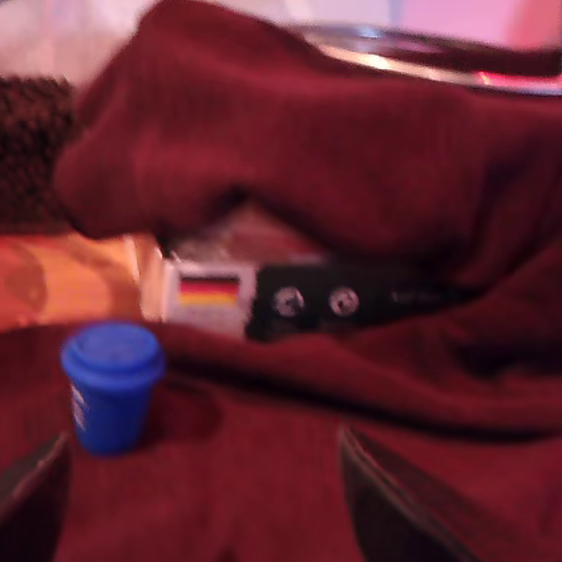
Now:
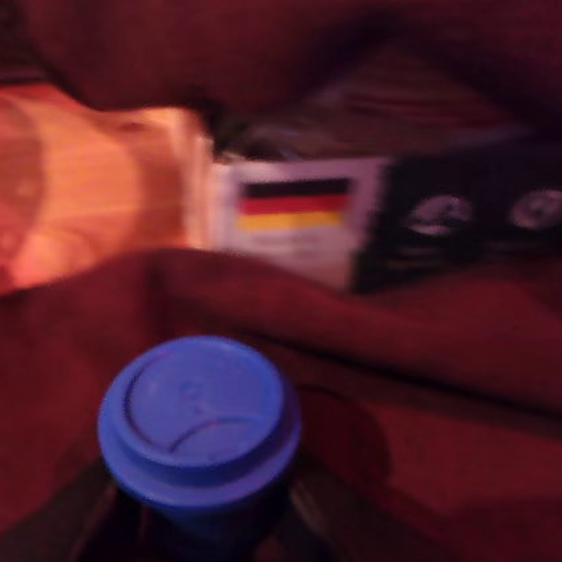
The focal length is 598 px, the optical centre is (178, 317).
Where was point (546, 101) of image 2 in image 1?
[322, 233]
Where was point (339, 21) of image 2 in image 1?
[225, 191]
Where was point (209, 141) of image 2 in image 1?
[160, 254]
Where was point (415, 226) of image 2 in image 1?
[275, 307]
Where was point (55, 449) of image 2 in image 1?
[64, 422]
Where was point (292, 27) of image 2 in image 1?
[205, 192]
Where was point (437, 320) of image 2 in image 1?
[287, 352]
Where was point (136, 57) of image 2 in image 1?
[126, 207]
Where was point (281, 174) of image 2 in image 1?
[201, 272]
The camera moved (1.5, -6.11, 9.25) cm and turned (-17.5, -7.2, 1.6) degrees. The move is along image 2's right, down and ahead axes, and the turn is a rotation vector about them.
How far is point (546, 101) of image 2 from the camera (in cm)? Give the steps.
Same point in image 1: (322, 233)
Lens distortion: small
Corrected for the turn = (322, 233) rotated by (17.5, 7.2, -1.6) degrees = (419, 17)
Shift in x = 419 - 546 = -127 px
Pixels from centre = 419 - 178 = 241 px
Depth = (focal length × move right - pixels from centre × move ahead) / shift = (598 × 1.5 - 241 × 9.25) / (-127) = (897 - 2229.25) / (-127) = -1332.25 / (-127) = 10.5 cm
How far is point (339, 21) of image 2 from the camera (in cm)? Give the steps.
Same point in image 1: (225, 191)
Lens distortion: small
Corrected for the turn = (225, 191) rotated by (17.5, 7.2, -1.6) degrees = (306, -28)
Shift in y = -28 - 21 = -49 px
Pixels from centre = -28 - 317 = -345 px
Depth = (focal length × move down - pixels from centre × move ahead) / shift = (598 × (-6.11) - (-345) × 9.25) / (-49) = (-3653.78 - (-3191.25)) / (-49) = -462.53 / (-49) = 9.4 cm
